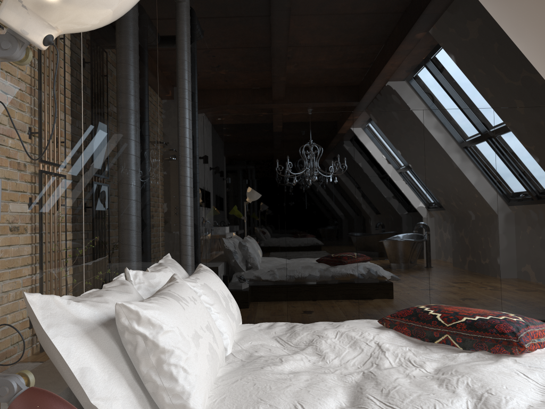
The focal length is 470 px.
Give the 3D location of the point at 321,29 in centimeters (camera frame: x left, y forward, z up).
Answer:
(-46, 447, 166)

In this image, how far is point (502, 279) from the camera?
14.4 ft

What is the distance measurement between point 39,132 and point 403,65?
3.59 meters

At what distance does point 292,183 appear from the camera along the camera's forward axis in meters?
4.42

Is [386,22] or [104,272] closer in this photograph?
[104,272]

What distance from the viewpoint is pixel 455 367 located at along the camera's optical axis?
6.02ft

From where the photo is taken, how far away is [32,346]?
1641 mm

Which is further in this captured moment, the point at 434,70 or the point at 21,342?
the point at 434,70

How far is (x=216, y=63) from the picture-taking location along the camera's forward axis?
4.47 metres

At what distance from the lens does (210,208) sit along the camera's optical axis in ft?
14.5

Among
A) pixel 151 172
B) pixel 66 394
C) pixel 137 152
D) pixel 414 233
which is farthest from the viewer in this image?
pixel 414 233

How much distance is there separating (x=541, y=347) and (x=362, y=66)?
3071 mm

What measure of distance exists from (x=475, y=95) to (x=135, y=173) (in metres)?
3.25

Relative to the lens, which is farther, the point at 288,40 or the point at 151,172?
the point at 288,40

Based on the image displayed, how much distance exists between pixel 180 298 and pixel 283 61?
330 centimetres

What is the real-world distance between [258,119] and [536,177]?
8.71 ft

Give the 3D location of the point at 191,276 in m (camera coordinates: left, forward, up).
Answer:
(0.40, 2.30, -0.35)

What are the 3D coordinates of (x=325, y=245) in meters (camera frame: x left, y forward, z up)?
(-0.49, 4.40, -0.38)

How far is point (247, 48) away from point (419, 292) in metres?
2.80

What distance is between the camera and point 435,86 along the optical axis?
14.6ft

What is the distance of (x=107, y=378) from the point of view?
127cm

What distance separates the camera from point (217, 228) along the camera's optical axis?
4.41 m

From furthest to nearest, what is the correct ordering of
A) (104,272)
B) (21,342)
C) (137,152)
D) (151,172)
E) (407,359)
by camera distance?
(151,172) → (137,152) → (104,272) → (407,359) → (21,342)
